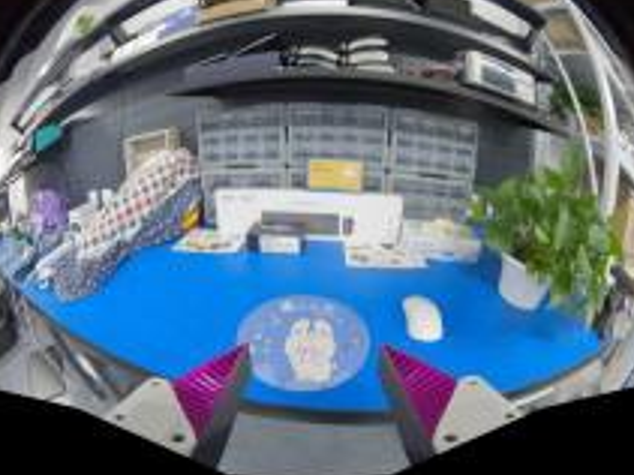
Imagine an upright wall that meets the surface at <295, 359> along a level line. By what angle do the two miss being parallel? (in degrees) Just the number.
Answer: 89
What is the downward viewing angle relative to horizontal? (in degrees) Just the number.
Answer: 24
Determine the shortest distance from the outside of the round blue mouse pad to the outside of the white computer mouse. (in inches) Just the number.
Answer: 2.6
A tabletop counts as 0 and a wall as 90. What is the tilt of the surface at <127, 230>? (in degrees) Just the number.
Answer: 82
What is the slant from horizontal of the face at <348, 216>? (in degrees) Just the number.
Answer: 88
